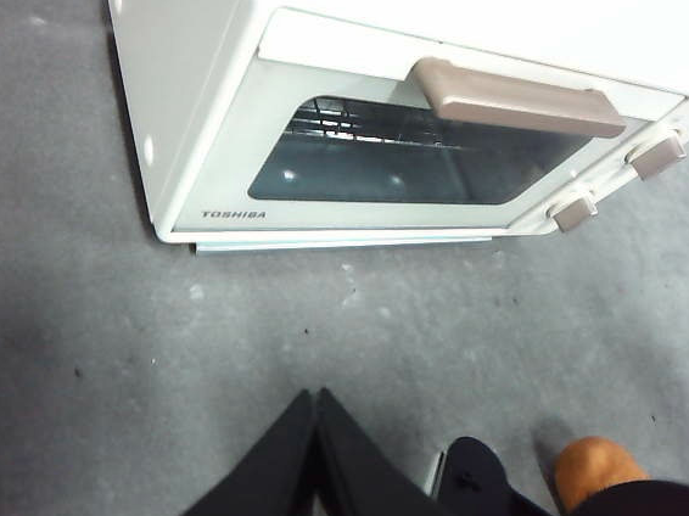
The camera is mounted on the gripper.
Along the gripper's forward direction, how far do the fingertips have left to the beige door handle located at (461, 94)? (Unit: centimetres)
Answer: Roughly 14.9 centimetres.
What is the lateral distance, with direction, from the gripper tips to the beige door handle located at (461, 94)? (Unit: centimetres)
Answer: 6.3 centimetres to the right.
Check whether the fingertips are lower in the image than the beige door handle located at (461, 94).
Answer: Yes.
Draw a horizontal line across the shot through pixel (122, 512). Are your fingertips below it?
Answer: No.
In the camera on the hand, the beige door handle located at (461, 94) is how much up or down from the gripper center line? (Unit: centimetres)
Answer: 5.9 centimetres up.
